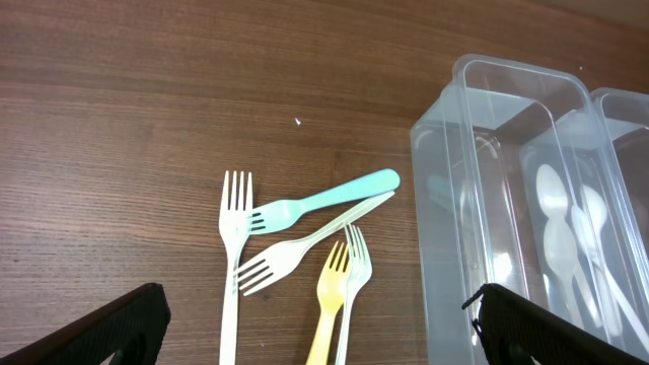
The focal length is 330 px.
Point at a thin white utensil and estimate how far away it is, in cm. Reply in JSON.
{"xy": [271, 265], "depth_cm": 26.9}
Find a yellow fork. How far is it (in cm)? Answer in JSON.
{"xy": [332, 283], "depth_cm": 27.5}
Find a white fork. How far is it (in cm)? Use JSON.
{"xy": [233, 221], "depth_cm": 27.3}
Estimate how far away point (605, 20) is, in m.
0.493
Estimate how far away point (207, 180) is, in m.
0.282
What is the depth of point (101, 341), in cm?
6.9
